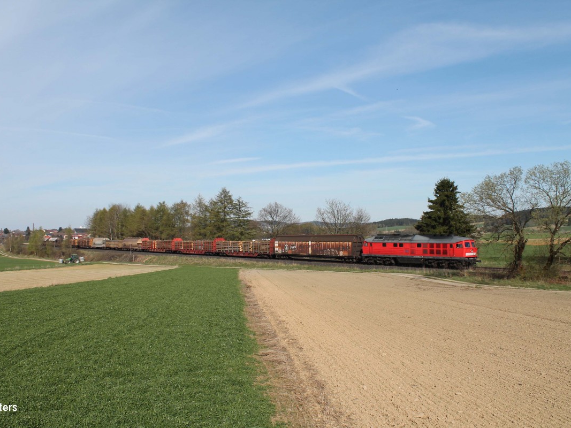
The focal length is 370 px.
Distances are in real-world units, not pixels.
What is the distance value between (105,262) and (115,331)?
210 feet

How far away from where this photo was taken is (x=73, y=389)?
20.6 ft

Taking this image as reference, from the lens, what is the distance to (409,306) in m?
18.2

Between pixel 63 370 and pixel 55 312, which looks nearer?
pixel 63 370

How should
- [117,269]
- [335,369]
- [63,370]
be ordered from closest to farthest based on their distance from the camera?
1. [63,370]
2. [335,369]
3. [117,269]

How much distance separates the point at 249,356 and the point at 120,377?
12.1 ft

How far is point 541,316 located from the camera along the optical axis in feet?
49.5

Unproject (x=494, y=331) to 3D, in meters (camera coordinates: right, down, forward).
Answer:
(6.94, 3.94, 12.58)

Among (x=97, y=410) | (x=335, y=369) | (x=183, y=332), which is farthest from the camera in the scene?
(x=183, y=332)

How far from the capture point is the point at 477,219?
106 ft

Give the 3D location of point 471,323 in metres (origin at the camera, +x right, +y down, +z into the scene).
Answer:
(6.91, 4.09, 14.05)

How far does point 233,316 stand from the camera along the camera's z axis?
14.3 metres

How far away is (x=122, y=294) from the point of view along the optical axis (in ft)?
58.0

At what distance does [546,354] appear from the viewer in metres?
9.97

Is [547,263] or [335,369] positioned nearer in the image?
[335,369]

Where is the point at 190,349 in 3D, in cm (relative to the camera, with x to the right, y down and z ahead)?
(-242, 343, 931)

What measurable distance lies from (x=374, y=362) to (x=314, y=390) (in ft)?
7.71

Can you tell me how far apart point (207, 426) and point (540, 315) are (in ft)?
49.4

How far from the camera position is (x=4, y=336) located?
897 cm

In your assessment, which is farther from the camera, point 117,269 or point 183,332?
point 117,269

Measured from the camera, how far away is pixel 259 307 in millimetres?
18183

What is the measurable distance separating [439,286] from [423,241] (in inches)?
576

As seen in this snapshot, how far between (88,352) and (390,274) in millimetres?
32885
